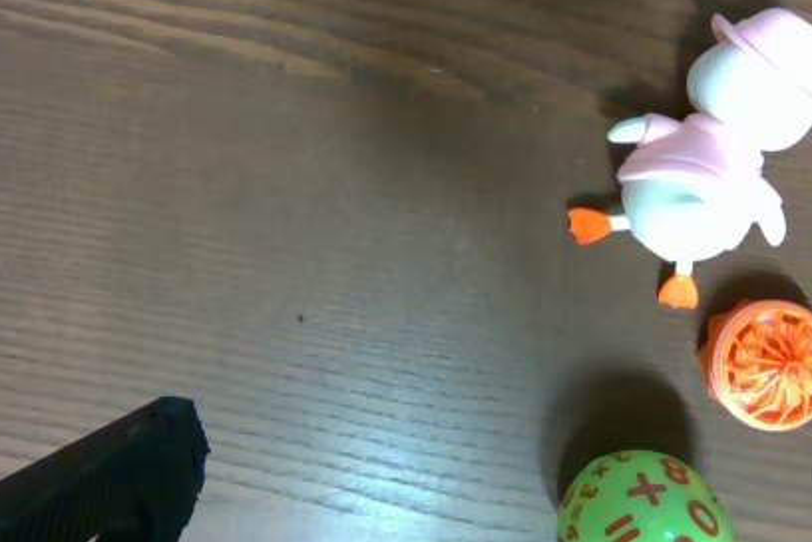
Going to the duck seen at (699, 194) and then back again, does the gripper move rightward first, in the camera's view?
yes
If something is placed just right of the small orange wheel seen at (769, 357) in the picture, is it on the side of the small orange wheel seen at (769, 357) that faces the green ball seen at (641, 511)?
no
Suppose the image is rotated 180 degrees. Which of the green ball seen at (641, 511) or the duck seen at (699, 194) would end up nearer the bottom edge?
the duck
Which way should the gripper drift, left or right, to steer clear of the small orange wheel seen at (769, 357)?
left
